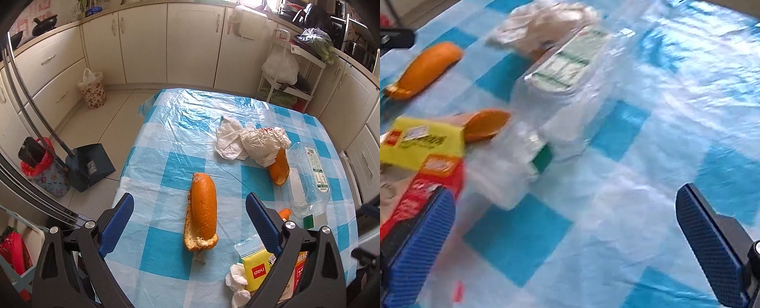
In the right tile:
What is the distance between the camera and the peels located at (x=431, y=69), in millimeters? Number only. 270
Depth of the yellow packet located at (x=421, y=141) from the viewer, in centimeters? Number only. 19.9
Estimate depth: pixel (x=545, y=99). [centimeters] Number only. 18.5
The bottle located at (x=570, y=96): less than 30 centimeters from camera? yep
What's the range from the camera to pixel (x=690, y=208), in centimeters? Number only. 10.2
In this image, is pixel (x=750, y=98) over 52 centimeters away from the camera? nope
